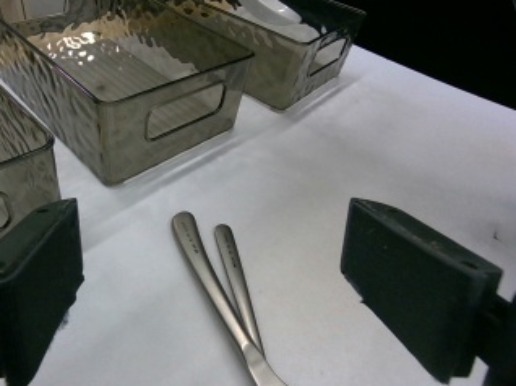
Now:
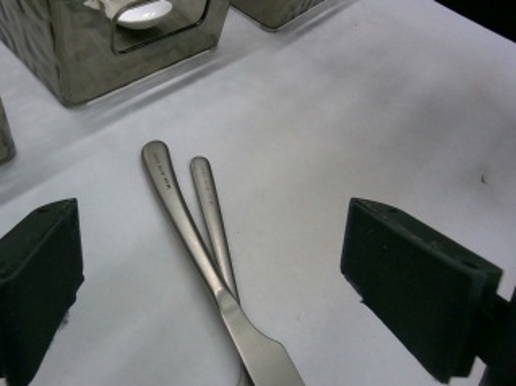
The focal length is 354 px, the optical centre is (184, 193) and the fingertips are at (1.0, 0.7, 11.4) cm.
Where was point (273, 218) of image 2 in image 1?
[292, 277]
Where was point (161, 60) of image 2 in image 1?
[186, 143]
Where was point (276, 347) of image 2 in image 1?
out of view
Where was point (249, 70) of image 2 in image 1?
[263, 146]
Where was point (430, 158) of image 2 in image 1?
[440, 217]
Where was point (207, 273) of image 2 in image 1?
[233, 329]
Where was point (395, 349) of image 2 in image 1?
out of view
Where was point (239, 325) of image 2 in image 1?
[266, 377]
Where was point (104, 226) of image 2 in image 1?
[141, 287]
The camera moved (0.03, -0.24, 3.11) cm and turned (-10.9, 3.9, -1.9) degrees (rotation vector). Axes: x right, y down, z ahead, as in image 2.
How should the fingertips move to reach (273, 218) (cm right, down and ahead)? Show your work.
Match in image 1: (292, 277)
Lens distortion: small
Without the rotation = (292, 277) rotated by (10.9, -3.9, 1.9) degrees = (262, 210)
Parallax in x = 262 - 273 = -11 px
Pixels from centre = 262 - 184 = 78 px
Depth = (focal length * move right - pixels from centre * move ahead) / parallax = (354 * 0.03 - 78 * 3.11) / (-11) = (10.62 - 242.58) / (-11) = -231.96 / (-11) = 21.1 cm
Right of the camera = (x - centre x) * depth / focal length = (273 - 184) * 21.1 / 354 = 5.3 cm
Down from the camera = (y - centre y) * depth / focal length = (218 - 193) * 21.1 / 354 = 1.5 cm
From the fingertips = (right, down, depth) - fingertips = (5.3, 1.5, 21.1) - (1.0, 0.7, 11.4) = (4.3, 0.8, 9.7) cm
Between the fingers? no
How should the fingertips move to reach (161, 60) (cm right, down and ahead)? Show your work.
Match in image 1: (186, 143)
Lens distortion: small
Without the rotation = (186, 143) rotated by (10.9, -3.9, 1.9) degrees = (164, 71)
Parallax in y = 71 - 60 = 11 px
Pixels from centre = 71 - 193 = -122 px
Depth = (focal length * move down - pixels from centre * move ahead) / parallax = (354 * (-0.24) - (-122) * 3.11) / 11 = (-84.96 - (-379.42)) / 11 = 294.46 / 11 = 26.8 cm
Right of the camera = (x - centre x) * depth / focal length = (161 - 184) * 26.8 / 354 = -1.7 cm
Down from the camera = (y - centre y) * depth / focal length = (60 - 193) * 26.8 / 354 = -10.1 cm
From the fingertips = (right, down, depth) - fingertips = (-1.7, -10.1, 26.8) - (1.0, 0.7, 11.4) = (-2.7, -10.8, 15.4) cm
Between the fingers? no
